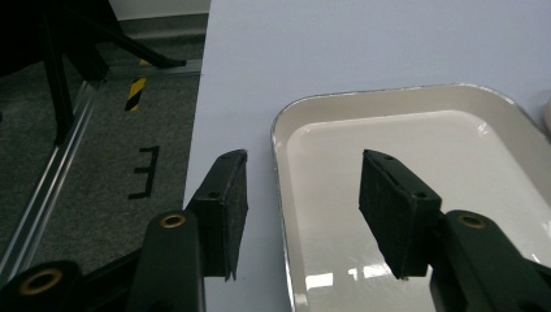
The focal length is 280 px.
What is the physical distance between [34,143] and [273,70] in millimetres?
1168

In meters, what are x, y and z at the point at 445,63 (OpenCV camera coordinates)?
(0.133, -0.073, 0.221)

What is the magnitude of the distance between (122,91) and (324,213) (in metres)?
1.22

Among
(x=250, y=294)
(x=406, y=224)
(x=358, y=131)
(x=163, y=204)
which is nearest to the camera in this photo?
(x=406, y=224)

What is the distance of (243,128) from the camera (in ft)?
0.63

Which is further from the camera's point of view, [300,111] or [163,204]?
[163,204]

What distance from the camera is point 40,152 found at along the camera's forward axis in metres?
0.98

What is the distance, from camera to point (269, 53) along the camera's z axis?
236 mm

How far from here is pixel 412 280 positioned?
131mm

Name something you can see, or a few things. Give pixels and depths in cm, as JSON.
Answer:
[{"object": "dish", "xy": [417, 144], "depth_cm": 17.3}]

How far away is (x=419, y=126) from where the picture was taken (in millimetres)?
181

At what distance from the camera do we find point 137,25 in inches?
51.89

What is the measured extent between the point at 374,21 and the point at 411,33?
0.112ft

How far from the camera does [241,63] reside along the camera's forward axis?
0.23m

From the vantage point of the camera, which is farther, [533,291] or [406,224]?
[406,224]

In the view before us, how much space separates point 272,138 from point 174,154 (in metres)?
0.86

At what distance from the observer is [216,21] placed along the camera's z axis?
0.27m

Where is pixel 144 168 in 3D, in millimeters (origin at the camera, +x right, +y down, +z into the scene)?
(-433, 41, 927)
